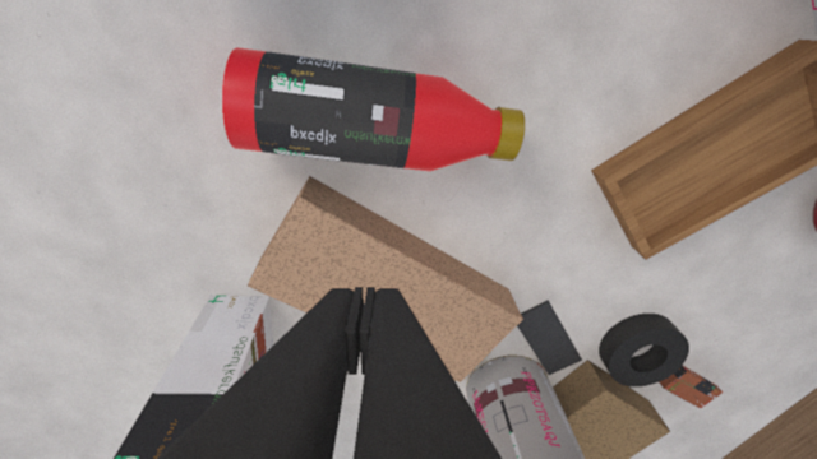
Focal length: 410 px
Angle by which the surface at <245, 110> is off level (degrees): 3
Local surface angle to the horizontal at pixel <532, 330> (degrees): 0
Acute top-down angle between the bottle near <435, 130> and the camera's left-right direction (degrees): 8
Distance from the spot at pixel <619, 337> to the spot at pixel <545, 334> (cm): 6.0
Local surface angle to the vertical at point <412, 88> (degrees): 37
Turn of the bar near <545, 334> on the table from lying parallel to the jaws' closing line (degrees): 58
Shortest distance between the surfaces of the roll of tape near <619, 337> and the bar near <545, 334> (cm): 1.6
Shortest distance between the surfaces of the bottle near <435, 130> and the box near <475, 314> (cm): 2.3
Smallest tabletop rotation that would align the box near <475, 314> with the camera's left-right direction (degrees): 34
